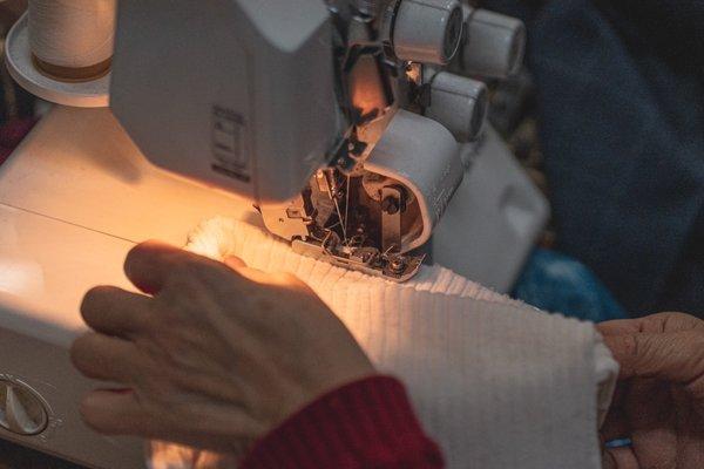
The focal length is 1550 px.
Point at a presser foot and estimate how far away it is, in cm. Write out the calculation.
Location: (364, 259)
Opposite edges: (291, 246), (419, 269)
Size in pixels = sqrt((419 - 291)**2 + (269 - 246)**2) = 130 px
Physical size ~ 4.0 cm
Distance from the camera = focal length * physical size / size in pixels = 1550 * 4.0 / 130 = 47.7 cm
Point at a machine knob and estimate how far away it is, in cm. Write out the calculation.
Location: (492, 45)
Opposite edges: (481, 9), (501, 77)
Size in pixels = sqrt((501 - 481)**2 + (77 - 9)**2) = 71 px
Physical size ~ 2.4 cm
Distance from the camera = focal length * physical size / size in pixels = 1550 * 2.4 / 71 = 52.4 cm
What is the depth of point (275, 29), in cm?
38.9
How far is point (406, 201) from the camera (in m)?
0.462
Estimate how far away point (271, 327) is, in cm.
41.6
